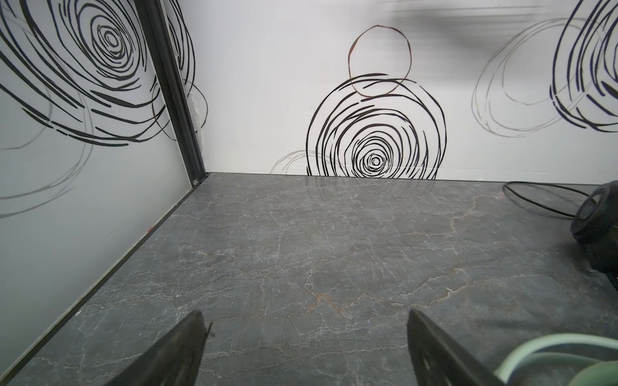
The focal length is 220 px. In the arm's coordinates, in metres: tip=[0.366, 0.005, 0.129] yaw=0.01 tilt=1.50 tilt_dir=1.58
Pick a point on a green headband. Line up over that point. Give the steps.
Green headband: at (551, 354)
Spot straight below the gripper: below the image
Gap right in the image ≈ 0.223 m
Gap up in the image ≈ 0.043 m
Image right, in the arm's axes = (cos(yaw), sin(yaw)) = (cos(0.01), sin(0.01)) = (1.000, 0.010)
Image up, in the arm's axes = (-sin(yaw), cos(yaw)) = (-0.010, 1.000)
Move = gap right × image right + gap up × image up = 0.223 × (1.000, 0.010) + 0.043 × (-0.010, 1.000) = (0.223, 0.045) m
Goal = tip + move = (0.366, 0.005) + (0.223, 0.045) = (0.589, 0.050) m
Length of the move = √(0.223² + 0.045²) = 0.227 m
Lined up to begin with (within 0.02 m)? 0.227 ≥ 0.02, so no
